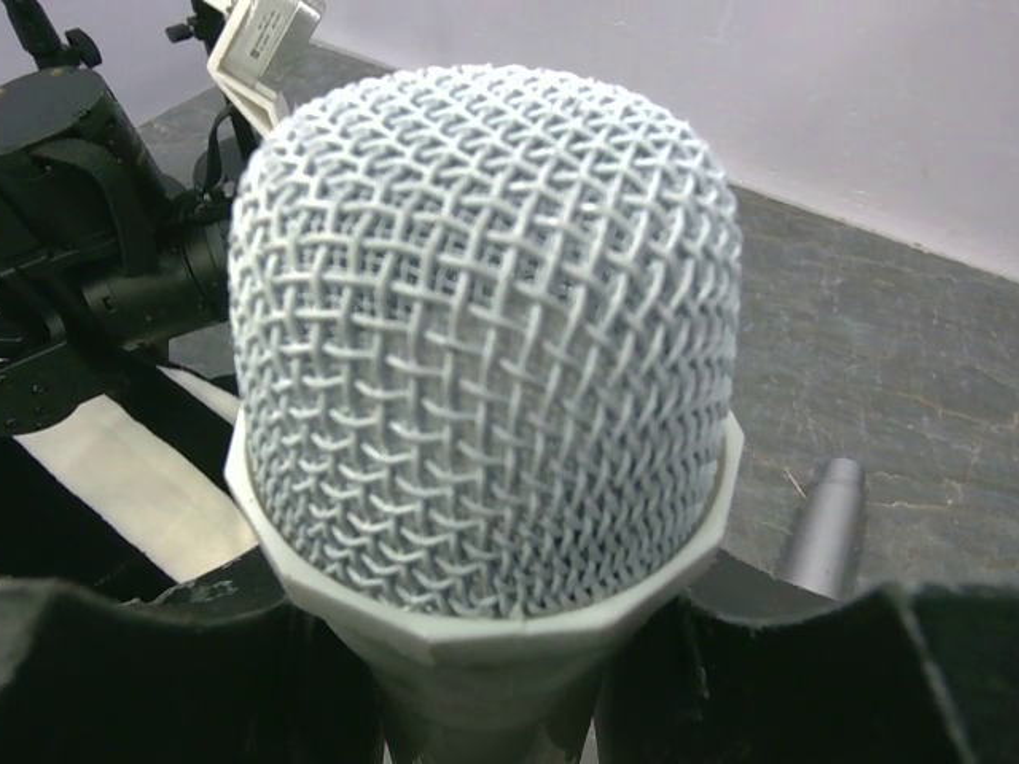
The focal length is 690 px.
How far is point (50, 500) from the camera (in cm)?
38.7
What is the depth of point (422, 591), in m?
0.062
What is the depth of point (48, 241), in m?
0.268
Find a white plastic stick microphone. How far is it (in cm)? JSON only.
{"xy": [488, 438], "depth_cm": 5.8}
